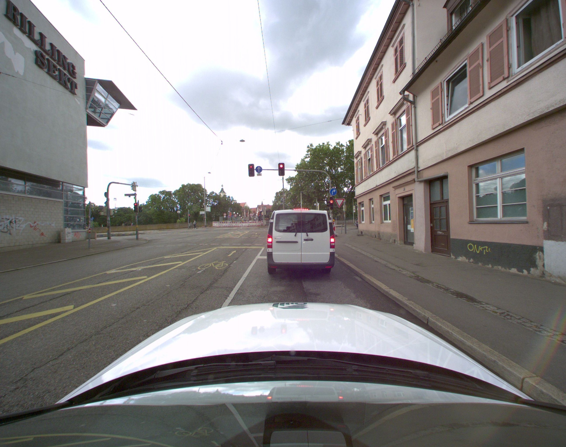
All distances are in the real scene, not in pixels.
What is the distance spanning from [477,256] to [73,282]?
455 inches

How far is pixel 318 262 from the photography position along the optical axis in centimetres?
556

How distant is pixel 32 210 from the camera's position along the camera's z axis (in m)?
14.3

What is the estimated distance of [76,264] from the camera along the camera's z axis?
853 cm

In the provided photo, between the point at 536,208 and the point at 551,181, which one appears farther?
the point at 536,208

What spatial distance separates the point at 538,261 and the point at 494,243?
106cm

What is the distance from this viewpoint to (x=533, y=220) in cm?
507

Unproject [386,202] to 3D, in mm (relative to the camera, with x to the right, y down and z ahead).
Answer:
(6280, -1245, 13376)

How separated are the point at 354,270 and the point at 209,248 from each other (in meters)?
8.32

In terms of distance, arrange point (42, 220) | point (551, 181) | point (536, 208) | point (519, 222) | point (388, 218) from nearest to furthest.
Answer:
point (551, 181)
point (536, 208)
point (519, 222)
point (388, 218)
point (42, 220)

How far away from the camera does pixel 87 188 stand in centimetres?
1832

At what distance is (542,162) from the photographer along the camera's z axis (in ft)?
15.9

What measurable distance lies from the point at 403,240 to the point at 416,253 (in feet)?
8.48

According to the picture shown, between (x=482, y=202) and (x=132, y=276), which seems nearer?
(x=132, y=276)

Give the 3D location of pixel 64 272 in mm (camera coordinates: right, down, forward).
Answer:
(-7344, 1640, 6996)

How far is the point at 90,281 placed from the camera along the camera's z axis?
5.54m

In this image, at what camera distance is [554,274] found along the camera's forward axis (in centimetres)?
466

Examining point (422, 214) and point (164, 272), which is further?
point (422, 214)

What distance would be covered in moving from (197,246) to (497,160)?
1334cm

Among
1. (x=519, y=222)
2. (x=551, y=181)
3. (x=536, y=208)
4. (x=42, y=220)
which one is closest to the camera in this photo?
(x=551, y=181)

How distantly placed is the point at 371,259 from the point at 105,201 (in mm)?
25052

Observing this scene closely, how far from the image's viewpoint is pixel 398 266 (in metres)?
6.81

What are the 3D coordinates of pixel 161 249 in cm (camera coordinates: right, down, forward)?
(-707, 150, 1192)
